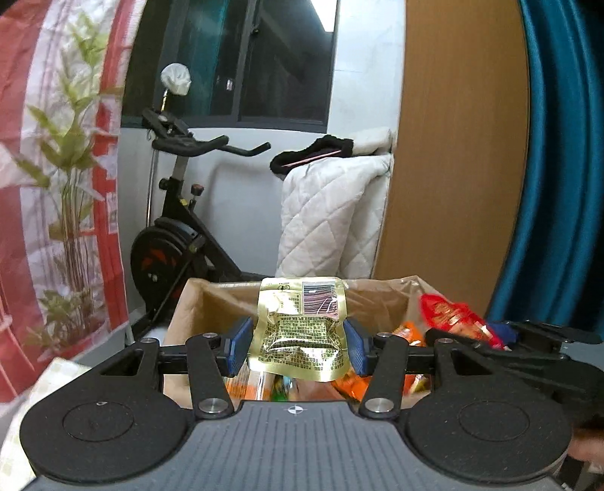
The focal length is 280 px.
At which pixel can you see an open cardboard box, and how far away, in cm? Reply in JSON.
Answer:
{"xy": [189, 302], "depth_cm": 26.7}

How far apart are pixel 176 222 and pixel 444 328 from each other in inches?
43.75

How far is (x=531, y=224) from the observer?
46.9cm

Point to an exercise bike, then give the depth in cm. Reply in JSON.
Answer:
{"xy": [177, 234], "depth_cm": 108.4}

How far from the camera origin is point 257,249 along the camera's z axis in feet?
4.392

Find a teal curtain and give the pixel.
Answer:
[559, 151]

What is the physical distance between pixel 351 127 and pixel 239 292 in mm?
1003

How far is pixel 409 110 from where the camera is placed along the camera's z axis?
0.501 meters

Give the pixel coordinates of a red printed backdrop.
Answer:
[57,189]

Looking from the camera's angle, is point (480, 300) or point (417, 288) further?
point (480, 300)

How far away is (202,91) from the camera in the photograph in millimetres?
1368

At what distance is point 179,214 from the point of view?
1.084 meters

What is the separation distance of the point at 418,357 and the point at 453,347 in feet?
0.046

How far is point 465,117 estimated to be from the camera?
471 millimetres

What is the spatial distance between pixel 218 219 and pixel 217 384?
1371 millimetres

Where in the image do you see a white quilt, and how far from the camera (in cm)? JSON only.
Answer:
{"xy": [332, 212], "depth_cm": 72.5}

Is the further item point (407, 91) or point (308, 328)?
point (407, 91)

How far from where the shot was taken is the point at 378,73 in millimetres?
983

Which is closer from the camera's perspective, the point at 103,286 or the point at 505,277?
the point at 505,277

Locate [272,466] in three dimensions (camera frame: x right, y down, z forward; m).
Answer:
(-0.005, 0.040, 0.042)

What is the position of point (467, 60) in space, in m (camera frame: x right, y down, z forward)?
(0.370, -0.428, 0.423)

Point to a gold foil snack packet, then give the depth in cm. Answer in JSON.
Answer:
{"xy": [298, 325], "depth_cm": 14.4}

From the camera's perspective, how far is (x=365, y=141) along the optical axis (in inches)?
30.91
